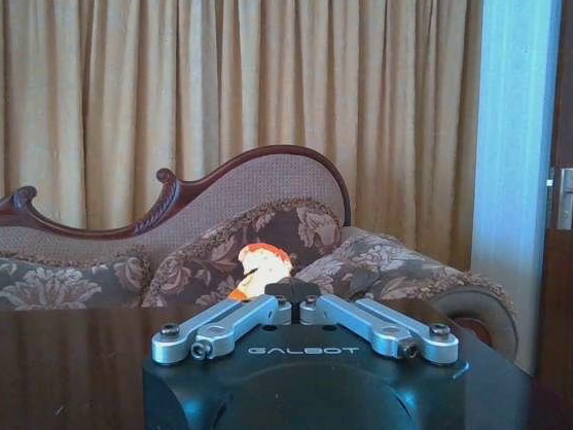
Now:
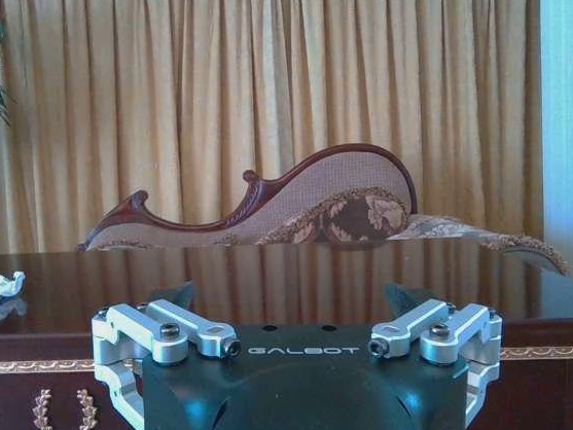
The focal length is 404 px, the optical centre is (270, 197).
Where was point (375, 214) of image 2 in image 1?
[307, 229]
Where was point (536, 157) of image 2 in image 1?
[466, 169]
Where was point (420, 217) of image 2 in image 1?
[353, 232]
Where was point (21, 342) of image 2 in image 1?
out of view
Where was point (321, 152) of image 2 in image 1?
[250, 152]
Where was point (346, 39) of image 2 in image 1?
[283, 26]
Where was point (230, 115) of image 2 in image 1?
[148, 100]
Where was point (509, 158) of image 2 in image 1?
[441, 168]
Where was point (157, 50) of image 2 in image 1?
[61, 15]
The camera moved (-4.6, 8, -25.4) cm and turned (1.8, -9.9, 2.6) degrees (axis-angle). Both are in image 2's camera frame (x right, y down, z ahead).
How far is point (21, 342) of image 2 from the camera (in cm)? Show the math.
In image 1: out of view, so can't triangulate
Depth by eye ≈ 40.9 cm
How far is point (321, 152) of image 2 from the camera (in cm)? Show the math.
In image 1: (250, 152)
Lens distortion: small
Without the rotation = (250, 152) rotated by (-1.8, 9.9, -2.6) degrees = (318, 164)
Disparity in y = 164 − 152 = 12 px
Pixels from centre = 164 − 197 = -33 px
Depth = (focal length × move down − pixels from centre × move ahead) ÷ disparity = (404 × 8 − (-33) × (-25.4)) ÷ 12 = (3232 − 838.2) ÷ 12 = 2393.8 ÷ 12 = 199.5 cm
